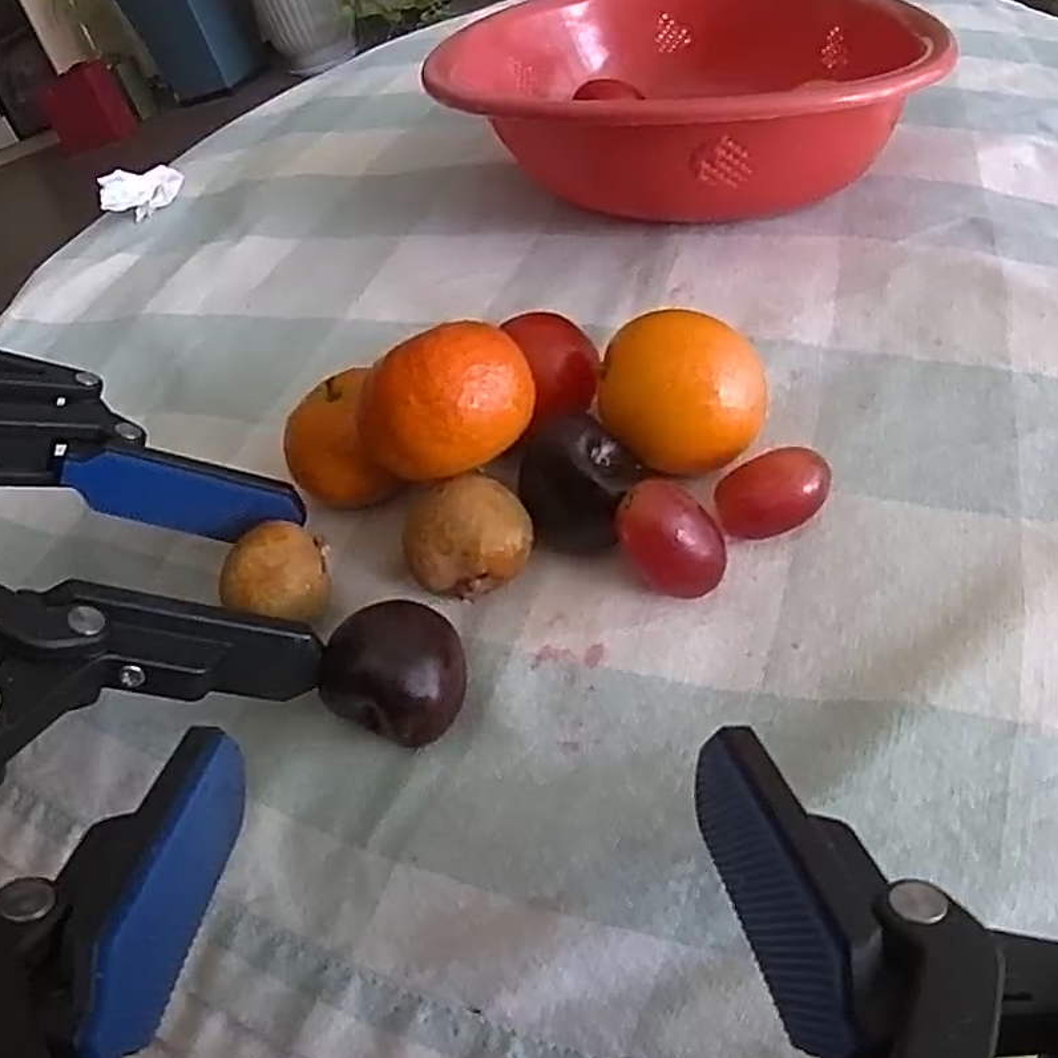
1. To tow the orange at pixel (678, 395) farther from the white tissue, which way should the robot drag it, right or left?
right
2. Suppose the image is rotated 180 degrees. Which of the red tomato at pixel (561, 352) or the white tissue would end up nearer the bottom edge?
the white tissue
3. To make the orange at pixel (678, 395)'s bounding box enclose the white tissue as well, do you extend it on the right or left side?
left
